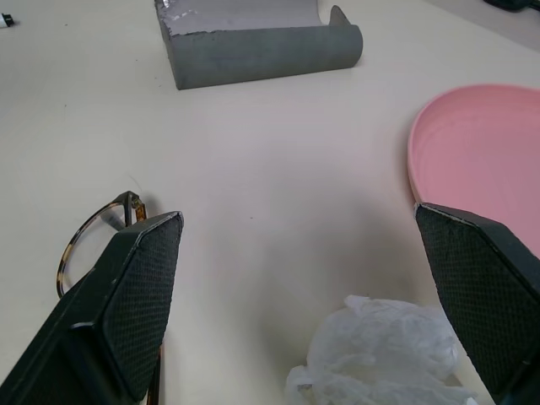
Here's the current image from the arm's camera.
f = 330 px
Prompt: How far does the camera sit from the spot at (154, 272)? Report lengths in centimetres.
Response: Approximately 7.8 centimetres.

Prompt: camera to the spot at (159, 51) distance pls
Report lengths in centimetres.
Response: Estimated at 27.6 centimetres.

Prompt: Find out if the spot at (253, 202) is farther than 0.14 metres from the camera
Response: Yes

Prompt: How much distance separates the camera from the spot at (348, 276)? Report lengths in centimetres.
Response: It's roughly 17.9 centimetres from the lens.

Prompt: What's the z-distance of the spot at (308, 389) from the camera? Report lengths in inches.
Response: I'd estimate 5.2 inches.

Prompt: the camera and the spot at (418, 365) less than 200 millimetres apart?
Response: Yes

